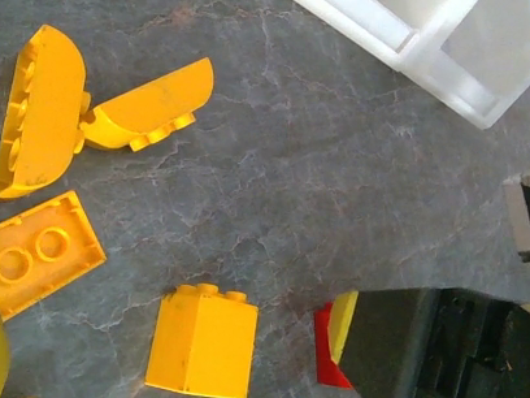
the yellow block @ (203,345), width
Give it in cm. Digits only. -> 4.4
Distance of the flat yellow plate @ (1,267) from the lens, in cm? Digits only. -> 18.3
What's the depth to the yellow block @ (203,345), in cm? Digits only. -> 20.5
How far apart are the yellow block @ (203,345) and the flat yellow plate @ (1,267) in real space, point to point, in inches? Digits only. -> 3.3
